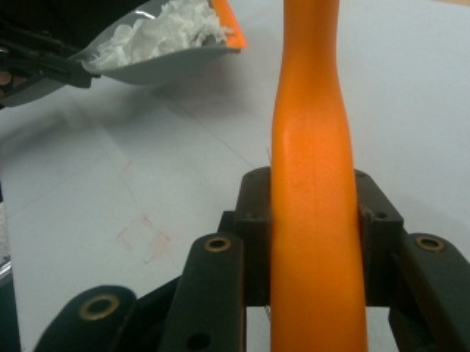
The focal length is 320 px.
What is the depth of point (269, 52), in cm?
38.3
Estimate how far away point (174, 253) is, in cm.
22.8
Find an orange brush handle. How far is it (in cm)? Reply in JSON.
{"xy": [317, 286], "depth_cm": 7.2}
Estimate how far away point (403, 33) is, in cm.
34.4
